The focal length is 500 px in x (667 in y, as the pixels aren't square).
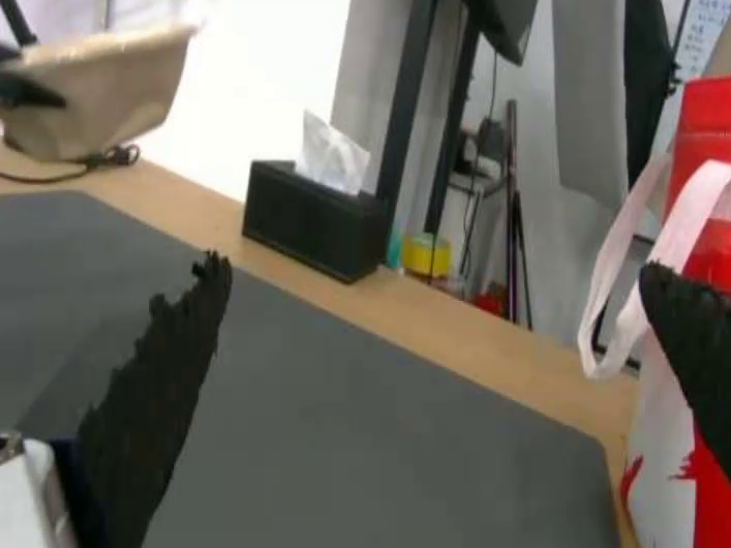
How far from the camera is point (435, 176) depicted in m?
1.407

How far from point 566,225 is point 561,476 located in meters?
2.748

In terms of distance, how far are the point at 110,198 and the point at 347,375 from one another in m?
0.490

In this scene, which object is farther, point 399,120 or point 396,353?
point 399,120

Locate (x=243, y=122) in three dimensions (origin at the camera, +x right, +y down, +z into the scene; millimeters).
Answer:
(-233, -218, 992)

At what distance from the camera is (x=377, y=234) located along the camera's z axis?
2.727 feet

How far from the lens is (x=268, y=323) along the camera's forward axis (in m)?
0.584

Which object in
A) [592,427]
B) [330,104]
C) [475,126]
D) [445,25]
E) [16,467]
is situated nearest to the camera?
[16,467]

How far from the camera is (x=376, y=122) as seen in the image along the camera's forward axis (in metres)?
1.105

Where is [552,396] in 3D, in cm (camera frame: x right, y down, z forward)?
(24.2, 11.9, 63.5)

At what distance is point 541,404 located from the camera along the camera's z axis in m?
0.601

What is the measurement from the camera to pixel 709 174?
263mm

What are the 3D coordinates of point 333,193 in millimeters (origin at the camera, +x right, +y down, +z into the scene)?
(-47, -90, 772)

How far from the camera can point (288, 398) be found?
0.472 metres

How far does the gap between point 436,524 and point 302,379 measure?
0.597ft

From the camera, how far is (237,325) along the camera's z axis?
1.852ft

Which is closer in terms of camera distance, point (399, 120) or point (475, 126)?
point (399, 120)

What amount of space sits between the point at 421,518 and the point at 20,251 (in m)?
0.477

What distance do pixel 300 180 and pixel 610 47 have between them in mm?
1238

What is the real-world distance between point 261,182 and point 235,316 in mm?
265

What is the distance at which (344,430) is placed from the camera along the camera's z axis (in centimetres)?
45.4

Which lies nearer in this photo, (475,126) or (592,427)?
(592,427)

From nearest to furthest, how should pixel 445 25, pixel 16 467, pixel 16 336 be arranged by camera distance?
pixel 16 467, pixel 16 336, pixel 445 25
